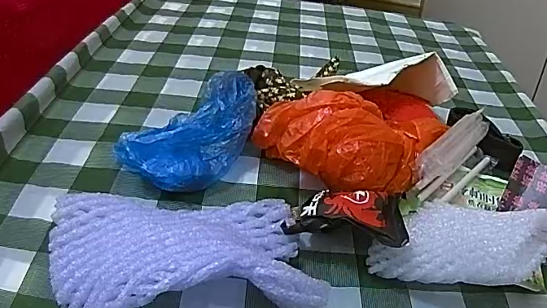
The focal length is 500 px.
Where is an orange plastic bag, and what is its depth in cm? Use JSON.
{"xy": [334, 136], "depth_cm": 29.1}
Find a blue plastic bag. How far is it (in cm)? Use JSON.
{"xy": [185, 155], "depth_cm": 30.8}
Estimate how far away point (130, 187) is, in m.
0.308
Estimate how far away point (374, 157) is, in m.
0.293
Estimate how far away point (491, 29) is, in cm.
107.8
